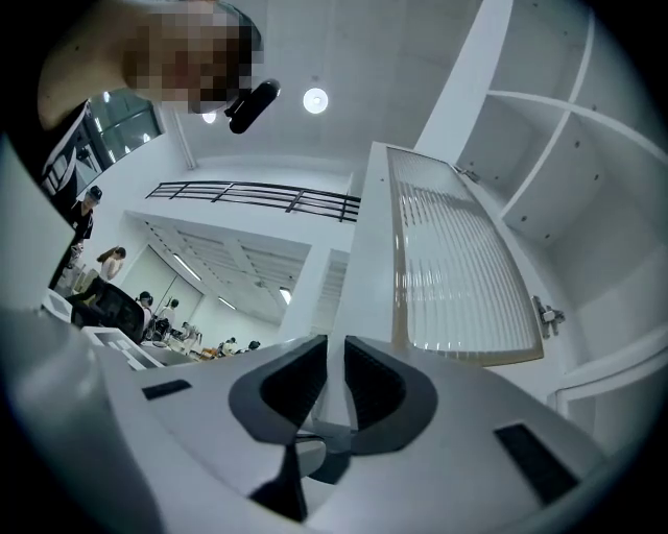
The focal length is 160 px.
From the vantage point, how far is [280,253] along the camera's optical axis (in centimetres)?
241.5

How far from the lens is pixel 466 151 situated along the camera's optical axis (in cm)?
34.6

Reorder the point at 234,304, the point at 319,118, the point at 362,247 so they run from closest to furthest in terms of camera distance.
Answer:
the point at 362,247, the point at 319,118, the point at 234,304

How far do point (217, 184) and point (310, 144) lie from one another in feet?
7.23

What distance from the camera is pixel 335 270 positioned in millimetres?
2173

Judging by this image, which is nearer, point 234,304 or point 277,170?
point 277,170

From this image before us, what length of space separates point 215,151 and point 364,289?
525.6 centimetres

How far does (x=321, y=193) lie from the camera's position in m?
2.65

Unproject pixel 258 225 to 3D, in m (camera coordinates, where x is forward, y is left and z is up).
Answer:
(1.812, 0.962, 0.439)

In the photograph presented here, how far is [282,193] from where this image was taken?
2.56 metres

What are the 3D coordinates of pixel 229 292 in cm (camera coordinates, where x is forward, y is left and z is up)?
(450.3, 347.6, -102.0)

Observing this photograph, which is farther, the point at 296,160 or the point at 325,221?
the point at 296,160

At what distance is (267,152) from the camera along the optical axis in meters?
3.19

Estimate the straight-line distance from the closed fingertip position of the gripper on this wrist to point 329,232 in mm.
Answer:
1746

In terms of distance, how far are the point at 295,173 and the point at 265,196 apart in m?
1.40

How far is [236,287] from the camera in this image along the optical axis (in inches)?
157.37

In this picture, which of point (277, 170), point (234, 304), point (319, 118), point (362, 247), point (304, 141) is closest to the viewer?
point (362, 247)

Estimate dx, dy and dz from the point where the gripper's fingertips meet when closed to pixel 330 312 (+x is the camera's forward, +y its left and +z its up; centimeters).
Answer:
(343.1, 12.7, -113.1)

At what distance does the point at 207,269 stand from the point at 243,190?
262.6 cm

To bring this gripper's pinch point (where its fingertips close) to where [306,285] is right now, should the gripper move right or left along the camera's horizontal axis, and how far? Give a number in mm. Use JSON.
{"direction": "left", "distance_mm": 263}

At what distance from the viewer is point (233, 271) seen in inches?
129.55

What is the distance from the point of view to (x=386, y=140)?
269.3 cm

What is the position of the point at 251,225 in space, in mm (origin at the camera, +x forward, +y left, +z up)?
(1808, 1064, 443)

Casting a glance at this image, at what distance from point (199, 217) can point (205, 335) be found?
4684 mm

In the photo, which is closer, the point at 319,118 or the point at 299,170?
the point at 319,118

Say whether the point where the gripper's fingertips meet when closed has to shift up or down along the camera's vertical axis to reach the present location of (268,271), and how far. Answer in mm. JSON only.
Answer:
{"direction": "down", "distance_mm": 155}

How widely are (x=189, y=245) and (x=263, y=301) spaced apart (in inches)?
97.90
